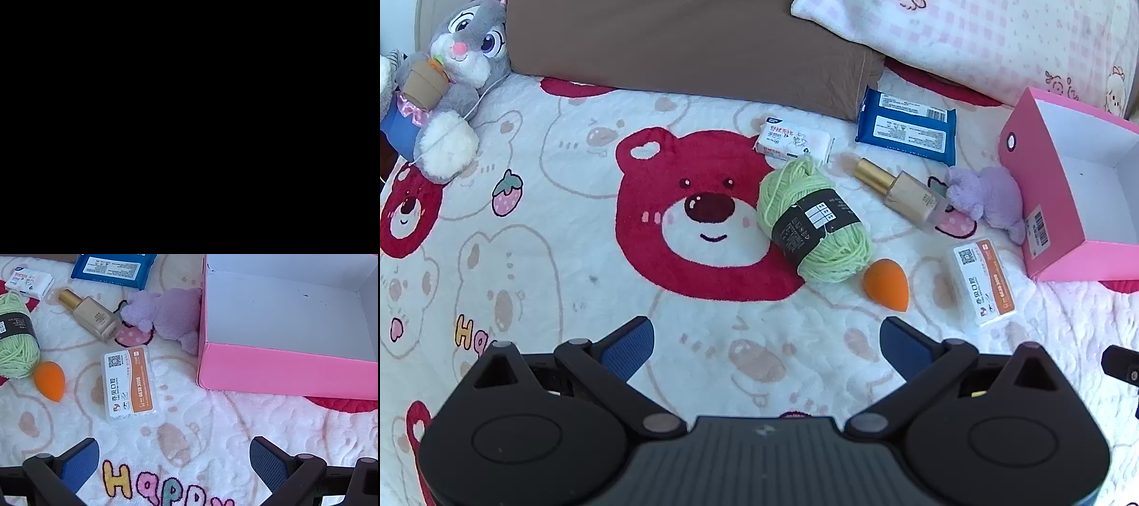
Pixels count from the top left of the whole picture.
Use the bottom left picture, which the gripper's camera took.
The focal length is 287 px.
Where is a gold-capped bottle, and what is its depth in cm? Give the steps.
Location: (92, 314)
Endpoints: (79, 325), (96, 301)
Span in the image = √((96 - 79)² + (325 - 301)²) = 29 px
Actual span ≈ 4.0 cm
Depth = focal length × actual span / span in the image = 287 × 4.0 / 29 = 39.6 cm
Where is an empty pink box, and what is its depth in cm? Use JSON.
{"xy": [311, 369], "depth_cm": 27.1}
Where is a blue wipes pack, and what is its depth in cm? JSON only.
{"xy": [115, 263], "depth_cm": 40.5}
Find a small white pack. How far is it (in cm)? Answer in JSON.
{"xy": [29, 283], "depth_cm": 39.6}
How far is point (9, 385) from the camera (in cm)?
34.4
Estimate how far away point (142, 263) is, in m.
0.398
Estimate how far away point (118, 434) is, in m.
0.321
